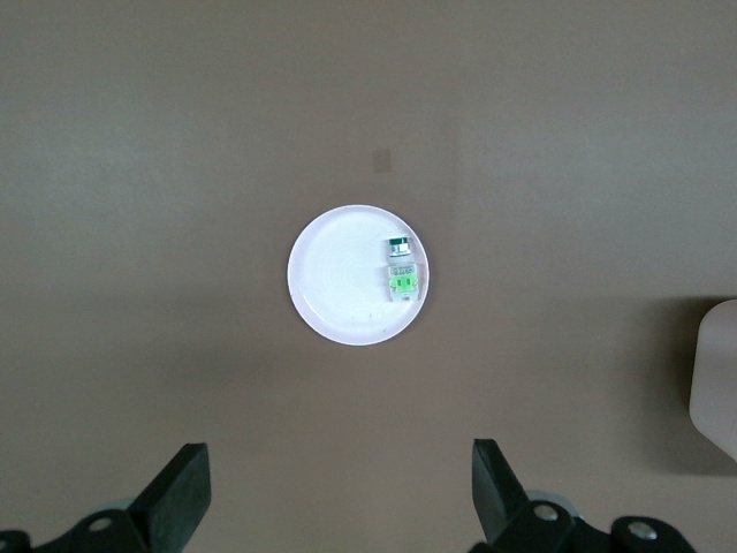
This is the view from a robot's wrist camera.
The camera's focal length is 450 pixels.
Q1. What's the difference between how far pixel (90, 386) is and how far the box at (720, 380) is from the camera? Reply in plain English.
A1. I'd say 3.6 inches.

